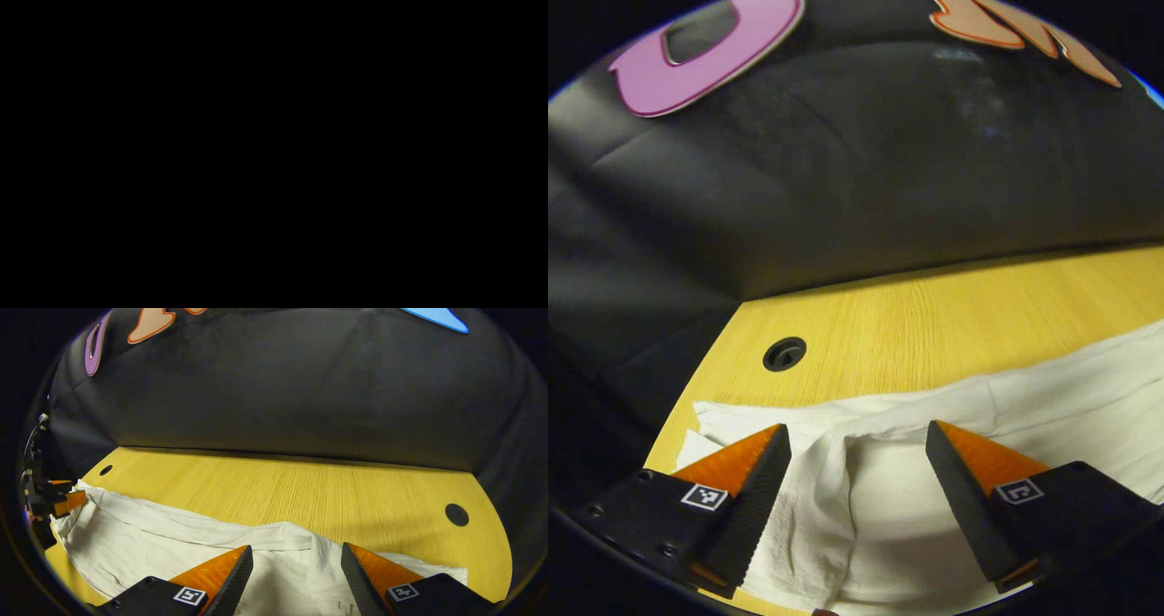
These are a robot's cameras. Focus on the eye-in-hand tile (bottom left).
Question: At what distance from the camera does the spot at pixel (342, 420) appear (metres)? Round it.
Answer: Roughly 0.23 m.

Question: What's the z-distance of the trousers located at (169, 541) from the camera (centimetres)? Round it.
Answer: The trousers located at (169, 541) sits about 18 cm away.

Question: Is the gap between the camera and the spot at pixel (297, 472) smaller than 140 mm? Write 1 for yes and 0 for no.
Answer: 0

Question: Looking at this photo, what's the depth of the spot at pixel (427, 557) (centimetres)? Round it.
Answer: Approximately 13 cm.

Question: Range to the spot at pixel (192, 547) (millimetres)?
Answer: About 175 mm.

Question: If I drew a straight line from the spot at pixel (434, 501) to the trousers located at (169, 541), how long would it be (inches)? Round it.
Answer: roughly 15 in

